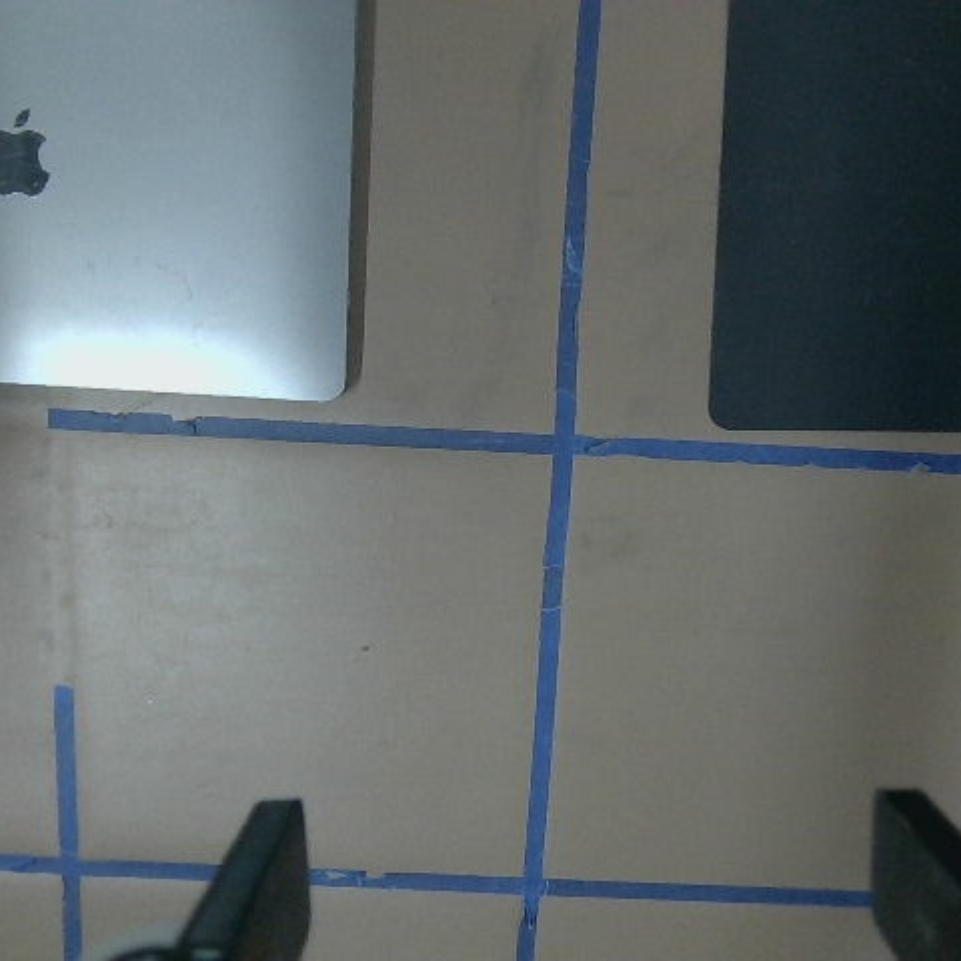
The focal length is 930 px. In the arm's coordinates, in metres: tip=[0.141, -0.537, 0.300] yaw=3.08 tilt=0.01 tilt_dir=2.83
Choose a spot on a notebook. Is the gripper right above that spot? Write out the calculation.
Notebook: pixel (113, 193)
Going straight down, the gripper lands at: (531, 526)
Error right in the image ≈ -0.190 m
Error up in the image ≈ 0.164 m
Image right, in the arm's axes = (cos(yaw), sin(yaw)) = (cos(3.08), sin(3.08)) = (-0.998, 0.062)
Image up, in the arm's axes = (-sin(yaw), cos(yaw)) = (-0.062, -0.998)
Move = error right · image right + error up · image up = -0.190 · (-0.998, 0.062) + 0.164 · (-0.062, -0.998) = (0.179, -0.175) m
Goal = tip + move = (0.141, -0.537) + (0.179, -0.175) = (0.320, -0.712) m
Length of the move = √(0.179² + (-0.175)²) = 0.250 m
Lined up (within 0.02 m)? 0.250 ≥ 0.02, so no
